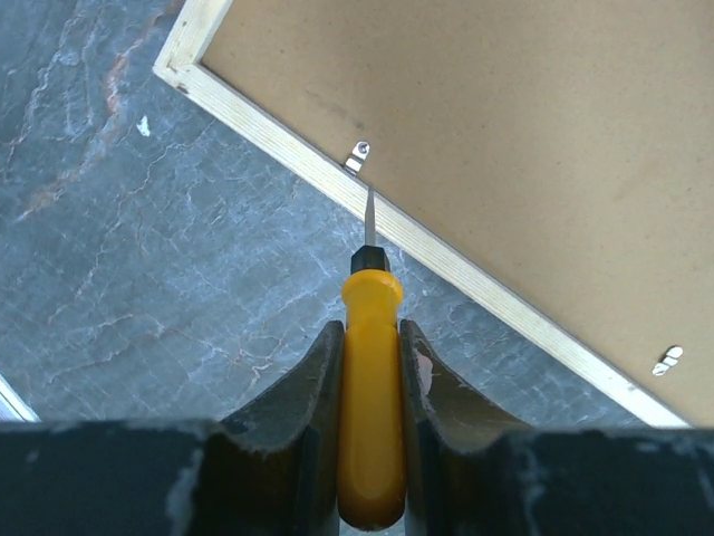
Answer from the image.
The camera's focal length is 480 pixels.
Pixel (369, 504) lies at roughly 9 cm from the camera.
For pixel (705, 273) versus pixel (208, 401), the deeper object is pixel (208, 401).
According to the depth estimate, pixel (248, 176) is 27 cm from the camera.
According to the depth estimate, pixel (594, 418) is 33 cm from the camera.
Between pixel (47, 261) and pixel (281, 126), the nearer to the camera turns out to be pixel (281, 126).
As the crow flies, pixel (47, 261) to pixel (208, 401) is 13 cm.
